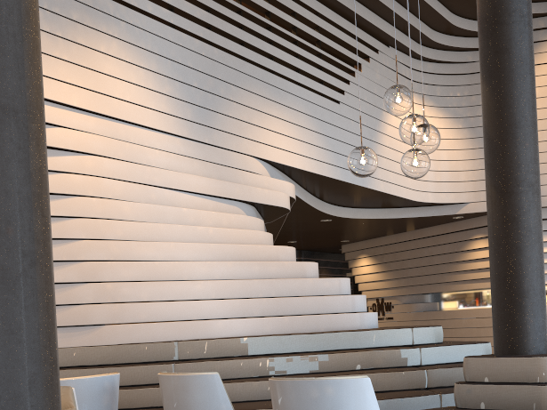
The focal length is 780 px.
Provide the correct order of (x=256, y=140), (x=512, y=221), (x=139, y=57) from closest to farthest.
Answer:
(x=512, y=221)
(x=139, y=57)
(x=256, y=140)

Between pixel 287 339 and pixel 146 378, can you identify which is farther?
pixel 287 339

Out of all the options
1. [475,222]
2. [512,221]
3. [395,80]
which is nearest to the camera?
[512,221]

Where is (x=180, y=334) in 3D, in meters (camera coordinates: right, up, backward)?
(-0.82, -1.13, -6.82)

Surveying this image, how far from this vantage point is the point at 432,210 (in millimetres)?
13429

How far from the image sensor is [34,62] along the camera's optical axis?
176 centimetres

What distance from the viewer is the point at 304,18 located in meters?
10.5

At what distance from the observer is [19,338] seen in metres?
1.59

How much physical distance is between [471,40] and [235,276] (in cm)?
780

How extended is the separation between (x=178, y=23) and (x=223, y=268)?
8.18ft

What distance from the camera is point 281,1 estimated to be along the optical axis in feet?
32.7

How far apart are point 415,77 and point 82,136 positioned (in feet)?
25.1

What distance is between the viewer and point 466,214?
13470mm

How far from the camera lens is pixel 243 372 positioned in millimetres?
6586

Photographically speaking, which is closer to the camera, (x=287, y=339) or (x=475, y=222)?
(x=287, y=339)

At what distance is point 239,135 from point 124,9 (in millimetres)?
1877

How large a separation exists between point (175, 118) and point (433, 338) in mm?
3264

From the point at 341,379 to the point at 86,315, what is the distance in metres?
3.68

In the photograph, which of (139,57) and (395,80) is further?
(395,80)

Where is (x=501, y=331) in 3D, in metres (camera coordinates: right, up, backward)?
(1.57, -0.86, -5.27)

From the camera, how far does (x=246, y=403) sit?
6288 mm

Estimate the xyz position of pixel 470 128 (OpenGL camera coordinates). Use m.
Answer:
(3.33, 1.28, -13.42)

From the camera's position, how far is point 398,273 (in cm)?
1617
